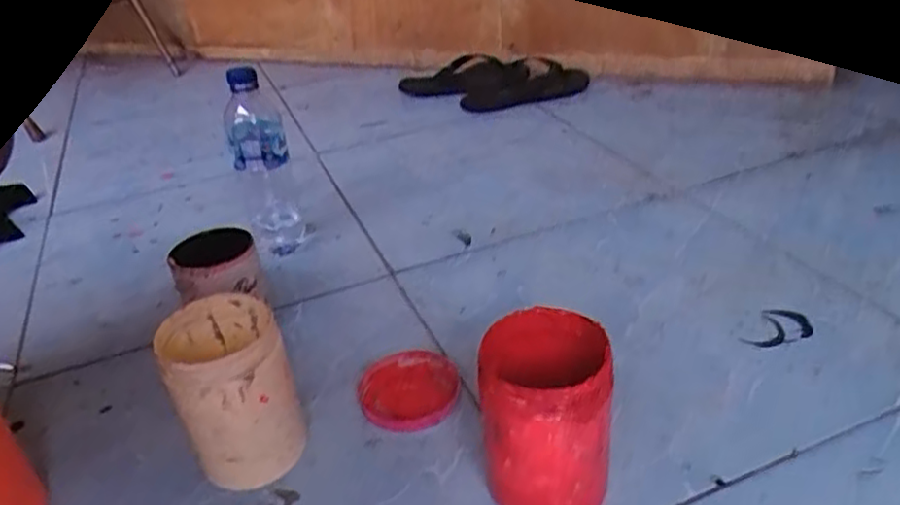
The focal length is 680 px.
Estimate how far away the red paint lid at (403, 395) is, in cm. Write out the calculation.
Opposite edges: (357, 390), (459, 390)
True size ~ 9.4 cm
Size in pixels = 459 - 357 = 102 px
Depth = focal length * true size / size in pixels = 680 * 9.4 / 102 = 62.7 cm
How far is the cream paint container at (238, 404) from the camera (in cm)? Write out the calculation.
Opposite edges: (196, 300), (272, 483)
True size ~ 15.9 cm
Size in pixels = sqrt((272 - 196)**2 + (483 - 300)**2) = 198 px
Depth = focal length * true size / size in pixels = 680 * 15.9 / 198 = 54.6 cm
